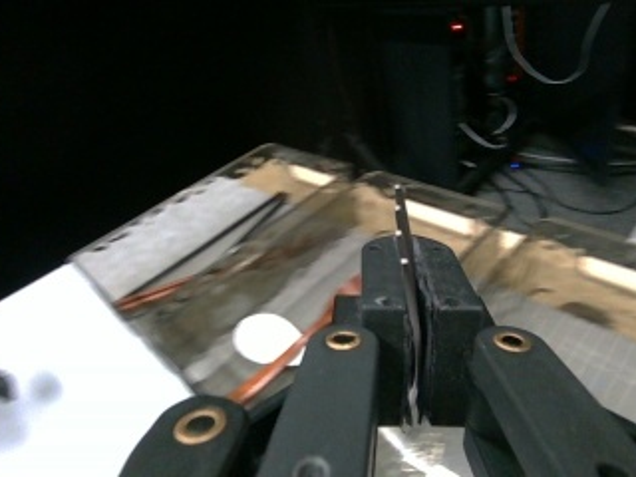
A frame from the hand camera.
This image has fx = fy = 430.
I want to know how far the spot at pixel (585,130) is from the camera.
1. 1417mm
2. 653mm
=> 1
Where along the depth axis is the spot at pixel (436,197), counting from the camera?
1. 394mm
2. 40mm
3. 184mm
4. 86mm
=> 1
What's the distance from my viewpoint to the spot at pixel (358,38)?
1. 1404mm
2. 4758mm
3. 8758mm
4. 2585mm
=> 1
Is the spot at pixel (259,223) nearer to the point the photo was taken from than the spot at pixel (507,199)?
1. No
2. Yes
=> 2
Relative to the camera, is the spot at pixel (72,185) farther off than the spot at pixel (338,338)?
1. Yes
2. No
=> 1
How far is the spot at pixel (72,185) away from the spot at pixel (436,197)?
1. 1398mm
2. 348mm
3. 173mm
4. 697mm
=> 4
